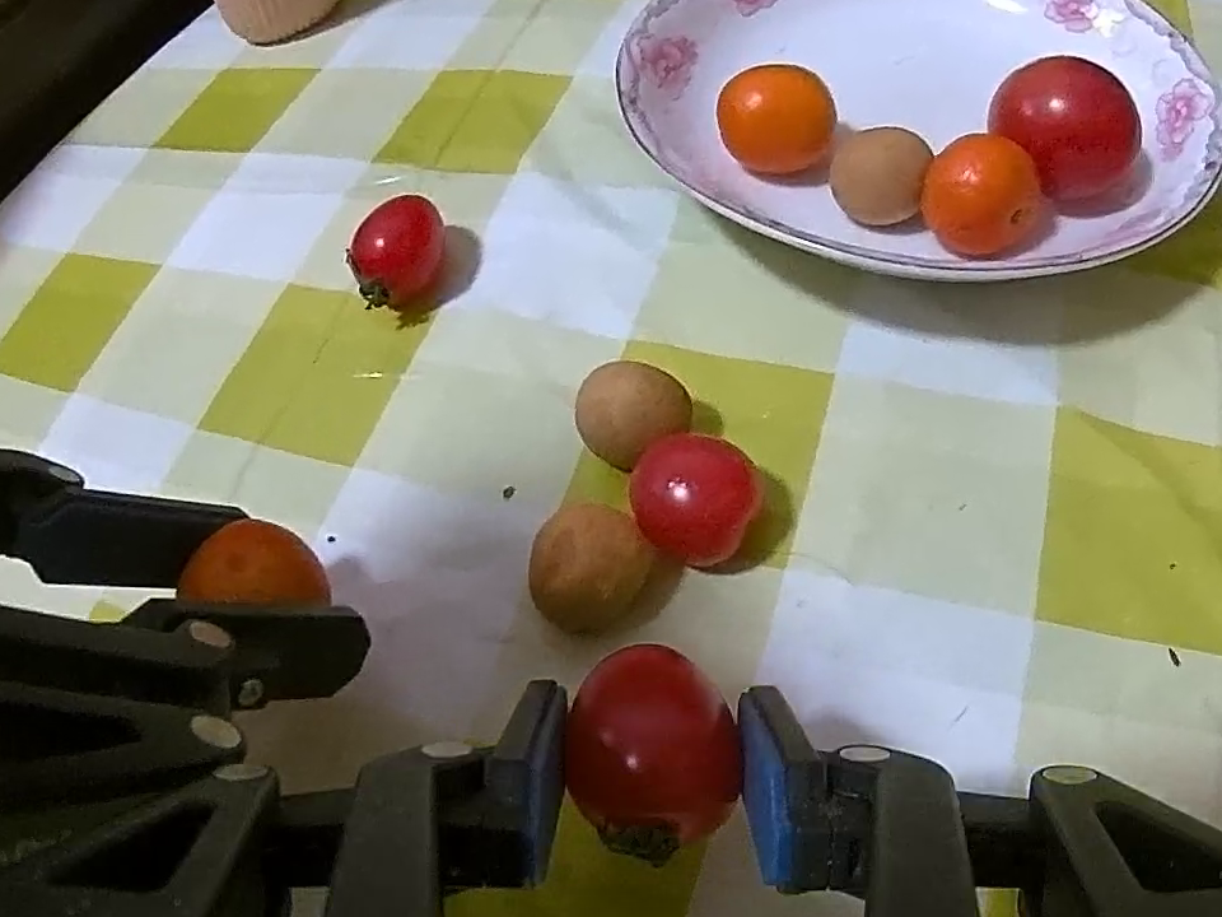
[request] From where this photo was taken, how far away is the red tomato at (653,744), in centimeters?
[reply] Depth: 13 cm.
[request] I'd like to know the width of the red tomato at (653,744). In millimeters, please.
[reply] 27 mm or so.
